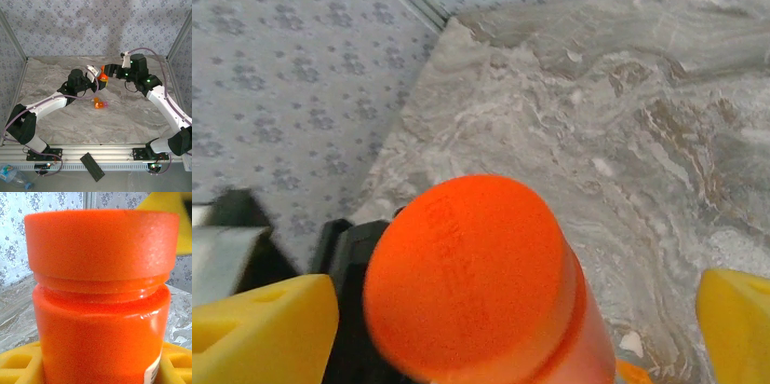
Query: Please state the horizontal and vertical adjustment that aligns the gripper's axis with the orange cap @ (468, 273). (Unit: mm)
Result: 11mm to the left and 0mm up to line up with the orange cap @ (468, 273).
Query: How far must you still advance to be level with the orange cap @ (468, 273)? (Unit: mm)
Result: 5mm or so.
